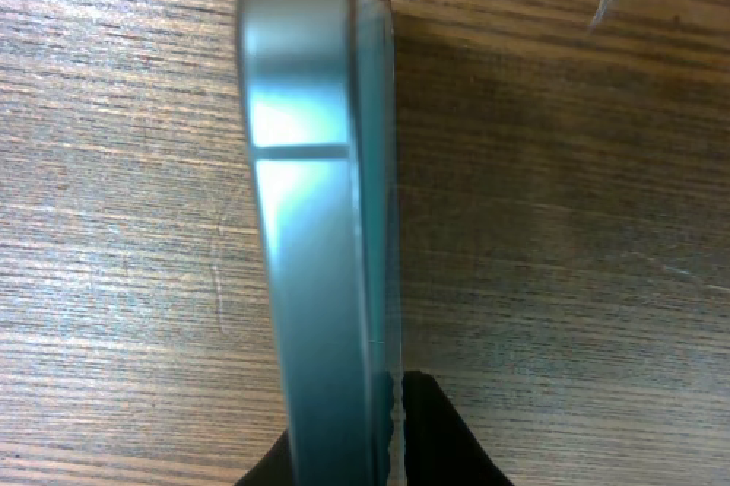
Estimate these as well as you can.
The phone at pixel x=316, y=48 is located 72 millimeters from the end effector's fingertips.
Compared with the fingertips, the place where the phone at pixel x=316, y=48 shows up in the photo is higher.
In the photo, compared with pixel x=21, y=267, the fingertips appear lower.
